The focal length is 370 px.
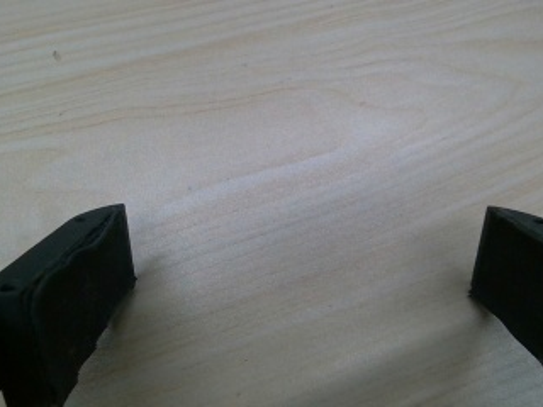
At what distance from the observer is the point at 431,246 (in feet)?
0.347

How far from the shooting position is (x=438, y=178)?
0.115m

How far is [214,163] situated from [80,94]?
0.058 m

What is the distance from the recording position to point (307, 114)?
12.6cm

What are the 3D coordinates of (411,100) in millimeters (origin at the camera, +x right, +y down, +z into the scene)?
(49, -36, 129)

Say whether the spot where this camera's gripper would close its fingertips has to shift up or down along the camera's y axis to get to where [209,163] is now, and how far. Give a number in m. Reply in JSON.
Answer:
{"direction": "up", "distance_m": 0.020}

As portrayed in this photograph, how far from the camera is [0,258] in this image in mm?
104

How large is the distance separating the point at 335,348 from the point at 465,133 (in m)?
0.083

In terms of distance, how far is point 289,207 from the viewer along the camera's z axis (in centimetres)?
11.1

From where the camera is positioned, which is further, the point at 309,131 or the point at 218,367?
the point at 309,131

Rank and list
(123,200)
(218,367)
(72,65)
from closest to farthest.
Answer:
(218,367), (123,200), (72,65)

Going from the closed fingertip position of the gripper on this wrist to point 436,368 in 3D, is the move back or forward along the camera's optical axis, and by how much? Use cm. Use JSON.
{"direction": "back", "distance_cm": 2.2}

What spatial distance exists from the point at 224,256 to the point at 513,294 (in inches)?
2.73

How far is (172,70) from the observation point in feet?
0.443

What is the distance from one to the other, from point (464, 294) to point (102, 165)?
0.374ft

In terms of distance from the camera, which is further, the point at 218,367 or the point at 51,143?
the point at 51,143

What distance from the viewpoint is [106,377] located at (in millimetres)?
91

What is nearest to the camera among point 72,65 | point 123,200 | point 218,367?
point 218,367

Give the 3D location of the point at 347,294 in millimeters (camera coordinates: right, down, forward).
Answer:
(21, 25, 100)

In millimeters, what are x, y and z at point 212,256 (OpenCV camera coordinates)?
(-17, 15, 104)

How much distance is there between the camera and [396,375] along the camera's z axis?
0.091m

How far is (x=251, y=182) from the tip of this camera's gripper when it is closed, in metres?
0.021

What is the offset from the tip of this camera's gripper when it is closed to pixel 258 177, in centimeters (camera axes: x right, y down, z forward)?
(-1.3, -1.6, 0.2)

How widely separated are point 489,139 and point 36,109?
0.155m

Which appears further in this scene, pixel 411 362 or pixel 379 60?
pixel 379 60

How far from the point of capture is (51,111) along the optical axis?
5.00 inches
